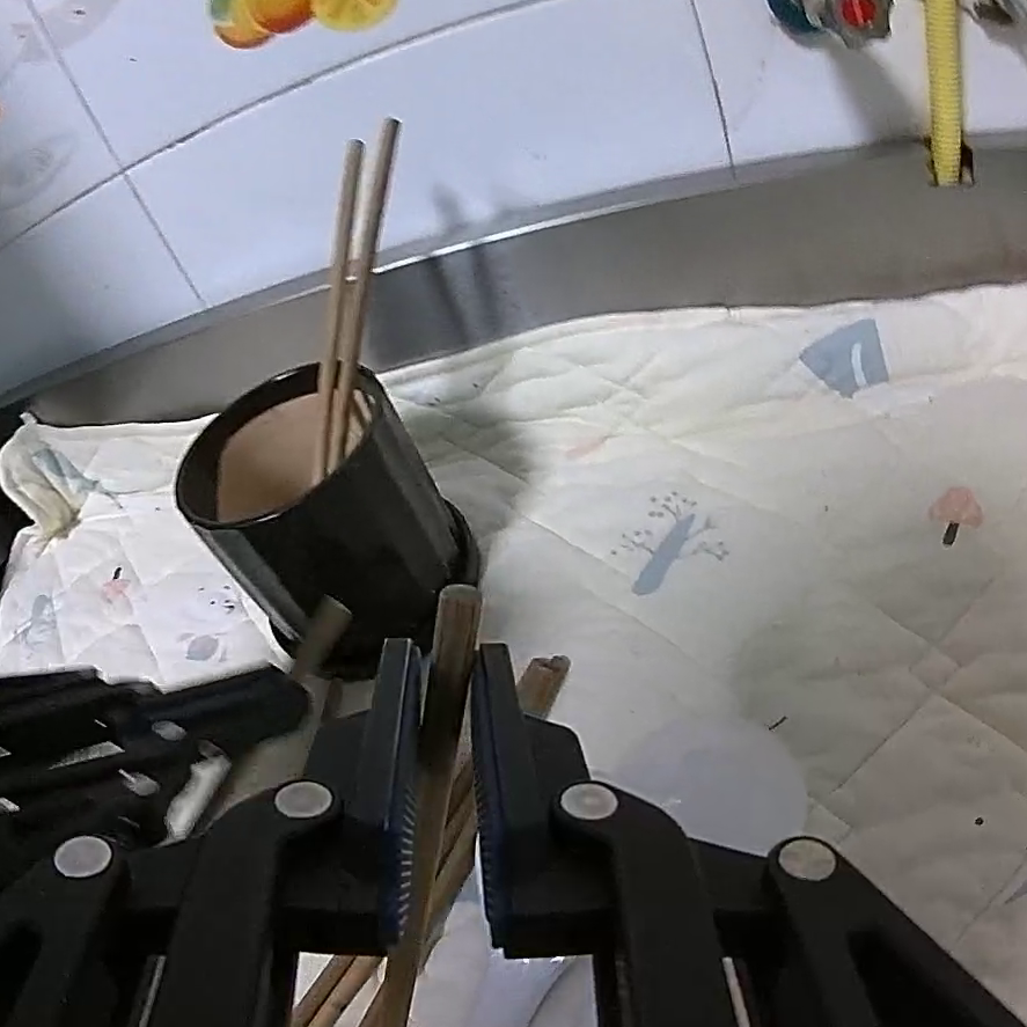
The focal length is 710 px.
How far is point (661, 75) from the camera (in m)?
0.30
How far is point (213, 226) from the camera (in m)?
0.39
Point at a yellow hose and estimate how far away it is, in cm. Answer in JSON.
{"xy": [940, 2], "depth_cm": 21.8}
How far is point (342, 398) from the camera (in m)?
0.31
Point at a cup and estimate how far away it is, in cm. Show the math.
Position in the image: (367, 536)
Edges: (238, 580), (425, 465)
Apparent size = √((425 - 238)² + (580 - 465)²) = 220 px
Physical size ≈ 9.4 cm
Distance = focal length · physical size / apparent size = 710 · 9.4 / 220 = 30.3 cm
